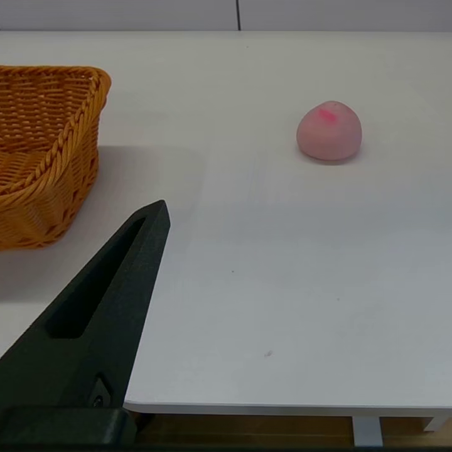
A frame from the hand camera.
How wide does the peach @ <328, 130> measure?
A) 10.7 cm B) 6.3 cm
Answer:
B
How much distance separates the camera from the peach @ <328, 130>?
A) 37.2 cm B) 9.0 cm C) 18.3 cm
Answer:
A
